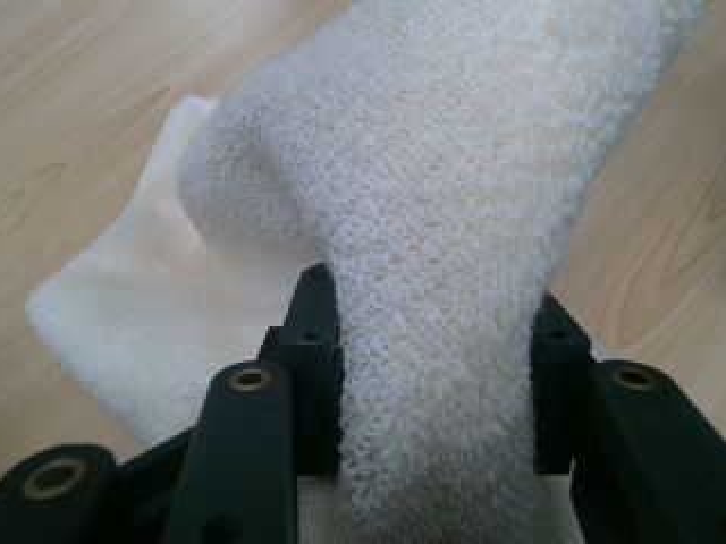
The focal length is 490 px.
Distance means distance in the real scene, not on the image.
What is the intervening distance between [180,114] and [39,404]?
0.503ft

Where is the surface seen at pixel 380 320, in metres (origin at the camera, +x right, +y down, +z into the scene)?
(0.003, 0.008, 0.083)

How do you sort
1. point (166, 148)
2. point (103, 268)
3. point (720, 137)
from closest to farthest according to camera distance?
point (103, 268) → point (166, 148) → point (720, 137)

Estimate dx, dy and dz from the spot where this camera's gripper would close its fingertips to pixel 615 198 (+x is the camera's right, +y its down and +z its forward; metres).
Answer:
(0.124, -0.046, 0.146)

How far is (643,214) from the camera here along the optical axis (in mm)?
255

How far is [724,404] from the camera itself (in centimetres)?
21.8

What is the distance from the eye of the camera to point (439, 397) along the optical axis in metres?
0.078

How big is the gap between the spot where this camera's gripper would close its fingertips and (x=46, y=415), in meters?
0.188

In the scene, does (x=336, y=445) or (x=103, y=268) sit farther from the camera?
(x=103, y=268)

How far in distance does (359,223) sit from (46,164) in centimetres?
25.2

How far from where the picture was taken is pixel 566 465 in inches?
3.22

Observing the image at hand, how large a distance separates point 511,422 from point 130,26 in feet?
1.096

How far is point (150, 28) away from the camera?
0.997ft

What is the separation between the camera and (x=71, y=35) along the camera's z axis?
0.989ft

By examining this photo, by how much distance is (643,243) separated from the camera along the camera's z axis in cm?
24.9

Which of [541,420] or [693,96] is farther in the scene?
[693,96]

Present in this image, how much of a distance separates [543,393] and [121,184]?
248 mm

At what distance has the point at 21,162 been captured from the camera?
0.871 ft

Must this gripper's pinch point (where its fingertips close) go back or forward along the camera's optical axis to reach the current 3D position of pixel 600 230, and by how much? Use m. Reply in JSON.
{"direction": "forward", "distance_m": 0.138}

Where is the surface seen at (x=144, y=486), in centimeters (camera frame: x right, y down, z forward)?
(-3.0, 2.9, 6.6)

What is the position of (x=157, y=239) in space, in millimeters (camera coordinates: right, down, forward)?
(-96, -15, 229)

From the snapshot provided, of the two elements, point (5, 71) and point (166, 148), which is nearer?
point (166, 148)

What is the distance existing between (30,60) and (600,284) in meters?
0.348

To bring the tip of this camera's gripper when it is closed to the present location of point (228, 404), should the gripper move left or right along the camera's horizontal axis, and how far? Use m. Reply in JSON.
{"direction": "left", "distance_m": 0.028}

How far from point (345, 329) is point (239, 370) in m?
0.019

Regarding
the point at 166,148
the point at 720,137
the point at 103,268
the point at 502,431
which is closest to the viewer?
the point at 502,431

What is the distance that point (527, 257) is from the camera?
8.3 centimetres
